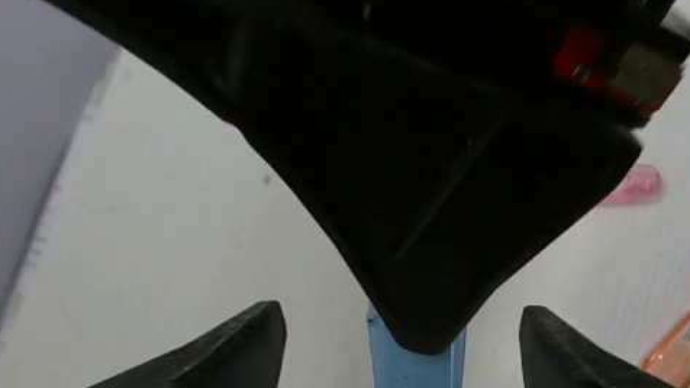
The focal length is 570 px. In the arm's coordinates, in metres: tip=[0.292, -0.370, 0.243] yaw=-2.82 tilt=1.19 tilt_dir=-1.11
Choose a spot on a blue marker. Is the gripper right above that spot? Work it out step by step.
Blue marker: at (419, 387)
Spot straight below the gripper: (399, 318)
Error right in the picture ≈ -0.001 m
Error up in the picture ≈ -0.016 m
Picture right, in the arm's axes = (cos(yaw), sin(yaw)) = (cos(-2.82), sin(-2.82)) = (-0.949, -0.316)
Picture up, in the arm's axes = (-sin(yaw), cos(yaw)) = (0.316, -0.949)
Move = error right * picture right + error up * picture up = -0.001 * (-0.949, -0.316) + (-0.016) * (0.316, -0.949) = (-0.004, 0.015) m
Goal = tip + move = (0.292, -0.370) + (-0.004, 0.015) = (0.288, -0.355) m
Distance to move = sqrt((-0.004)^2 + 0.015^2) = 0.016 m
Lined up (within 0.02 m)? 0.016 < 0.02, so yes
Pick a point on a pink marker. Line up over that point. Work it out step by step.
Pink marker: at (641, 187)
Spot straight below the gripper: (399, 318)
Error right in the picture ≈ 0.073 m
Error up in the picture ≈ 0.112 m
Picture right, in the arm's axes = (cos(yaw), sin(yaw)) = (cos(-2.82), sin(-2.82)) = (-0.949, -0.316)
Picture up, in the arm's axes = (-sin(yaw), cos(yaw)) = (0.316, -0.949)
Move = error right * picture right + error up * picture up = 0.073 * (-0.949, -0.316) + 0.112 * (0.316, -0.949) = (-0.034, -0.129) m
Goal = tip + move = (0.292, -0.370) + (-0.034, -0.129) = (0.258, -0.499) m
Distance to move = sqrt((-0.034)^2 + (-0.129)^2) = 0.133 m
Lined up to begin with (within 0.02 m)? 0.133 >= 0.02, so no
